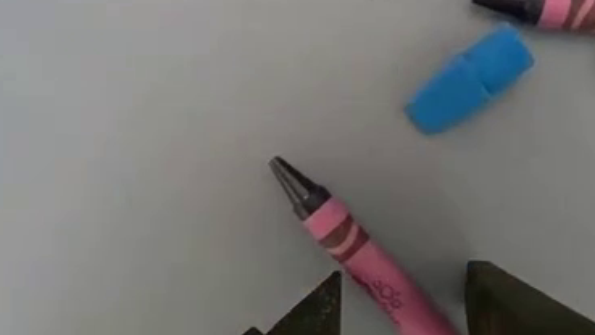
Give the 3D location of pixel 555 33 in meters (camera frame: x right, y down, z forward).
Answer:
(0.052, -0.027, 0.103)

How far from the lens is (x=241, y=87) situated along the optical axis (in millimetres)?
110

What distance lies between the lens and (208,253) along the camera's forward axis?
11.3 cm

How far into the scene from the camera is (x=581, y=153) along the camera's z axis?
0.10 meters

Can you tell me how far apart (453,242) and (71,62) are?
0.289ft

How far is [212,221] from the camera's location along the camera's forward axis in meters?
0.11

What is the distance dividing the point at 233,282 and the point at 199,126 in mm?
34

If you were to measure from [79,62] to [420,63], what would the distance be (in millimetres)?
70

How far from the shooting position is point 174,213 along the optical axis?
0.370 feet

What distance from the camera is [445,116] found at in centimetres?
10.1

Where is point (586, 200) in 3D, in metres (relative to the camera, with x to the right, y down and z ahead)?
(0.060, 0.007, 0.104)

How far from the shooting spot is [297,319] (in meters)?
0.07

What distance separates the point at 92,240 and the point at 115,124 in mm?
25

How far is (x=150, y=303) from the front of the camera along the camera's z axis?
114mm

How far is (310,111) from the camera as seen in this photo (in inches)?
4.29

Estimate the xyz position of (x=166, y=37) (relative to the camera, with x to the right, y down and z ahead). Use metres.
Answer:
(-0.027, -0.027, 0.111)

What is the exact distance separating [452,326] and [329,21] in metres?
0.07

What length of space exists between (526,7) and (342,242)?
5.8 cm
